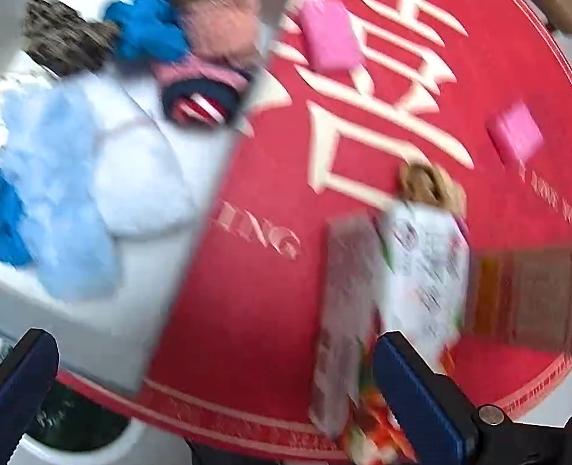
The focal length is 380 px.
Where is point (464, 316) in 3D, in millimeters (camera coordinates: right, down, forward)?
(165, 75, 312)

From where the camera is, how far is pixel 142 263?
0.25 meters

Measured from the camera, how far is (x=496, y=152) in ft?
1.15

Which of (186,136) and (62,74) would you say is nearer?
(62,74)

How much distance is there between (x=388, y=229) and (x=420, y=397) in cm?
12.9

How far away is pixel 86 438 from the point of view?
0.38 meters

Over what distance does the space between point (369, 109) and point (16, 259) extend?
294 millimetres

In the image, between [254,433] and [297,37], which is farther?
[297,37]

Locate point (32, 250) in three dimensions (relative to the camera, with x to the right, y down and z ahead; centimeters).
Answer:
(-14.3, 1.1, 18.1)

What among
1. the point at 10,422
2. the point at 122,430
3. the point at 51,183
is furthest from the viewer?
the point at 122,430

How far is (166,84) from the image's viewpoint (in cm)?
23.2

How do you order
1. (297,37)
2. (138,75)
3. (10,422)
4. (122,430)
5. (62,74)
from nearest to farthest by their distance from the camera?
(10,422), (62,74), (138,75), (297,37), (122,430)

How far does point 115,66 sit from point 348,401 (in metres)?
0.29

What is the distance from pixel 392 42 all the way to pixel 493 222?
0.20m

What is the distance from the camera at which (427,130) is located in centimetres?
32.6

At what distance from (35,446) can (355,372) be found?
40.3 cm

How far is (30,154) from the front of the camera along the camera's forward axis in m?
0.15

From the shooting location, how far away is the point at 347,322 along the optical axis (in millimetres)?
231

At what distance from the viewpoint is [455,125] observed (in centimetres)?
33.7

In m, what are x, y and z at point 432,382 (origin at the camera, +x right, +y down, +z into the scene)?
(0.038, 0.037, 0.086)

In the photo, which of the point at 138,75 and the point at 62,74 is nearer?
the point at 62,74

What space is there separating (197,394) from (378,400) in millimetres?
134

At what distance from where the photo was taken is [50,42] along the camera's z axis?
0.17 meters
